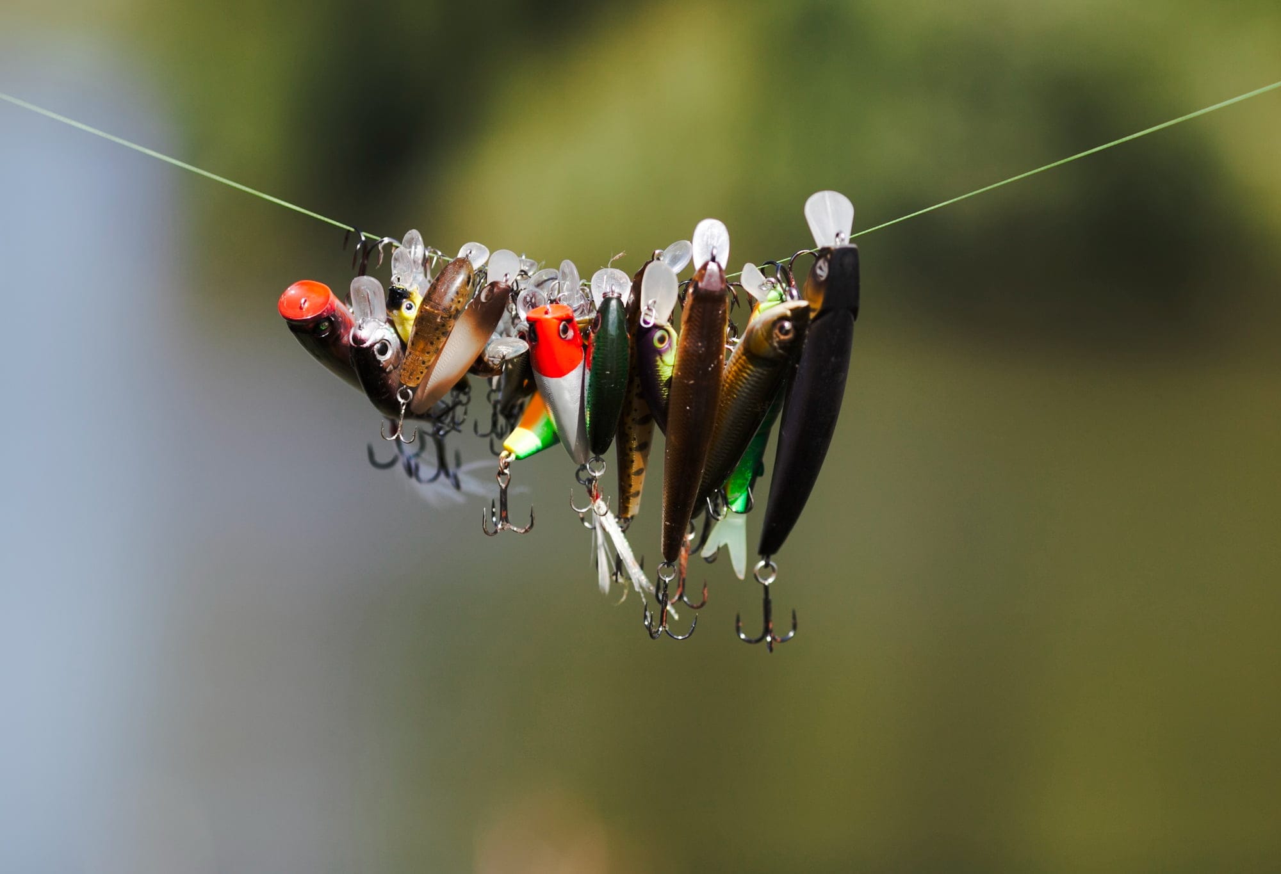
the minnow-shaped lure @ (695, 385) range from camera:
13.4 inches
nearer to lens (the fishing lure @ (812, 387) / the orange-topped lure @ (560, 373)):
the fishing lure
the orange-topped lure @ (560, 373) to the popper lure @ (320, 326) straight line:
3.2 inches
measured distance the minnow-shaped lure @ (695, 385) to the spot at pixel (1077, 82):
9.3 inches
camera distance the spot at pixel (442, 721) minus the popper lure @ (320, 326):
4.9 inches
